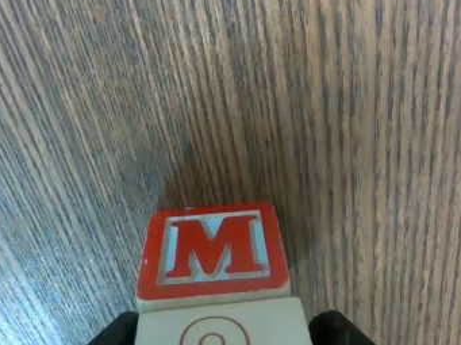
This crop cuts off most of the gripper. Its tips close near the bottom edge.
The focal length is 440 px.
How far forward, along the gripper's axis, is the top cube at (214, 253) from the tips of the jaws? approx. 0.6 centimeters
